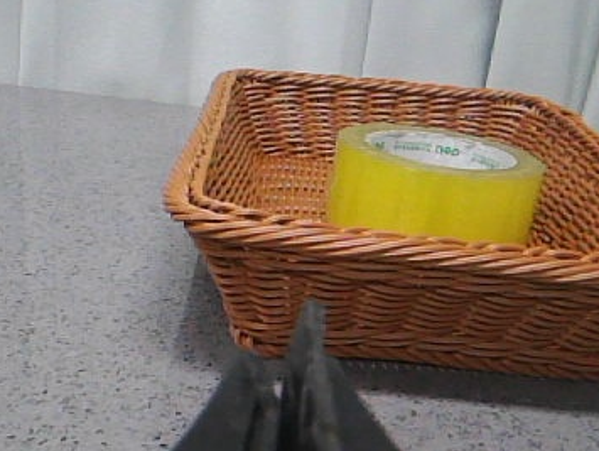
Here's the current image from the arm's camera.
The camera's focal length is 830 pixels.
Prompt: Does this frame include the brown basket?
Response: Yes.

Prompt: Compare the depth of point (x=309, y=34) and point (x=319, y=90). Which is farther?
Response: Point (x=309, y=34).

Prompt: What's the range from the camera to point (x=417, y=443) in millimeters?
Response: 295 mm.

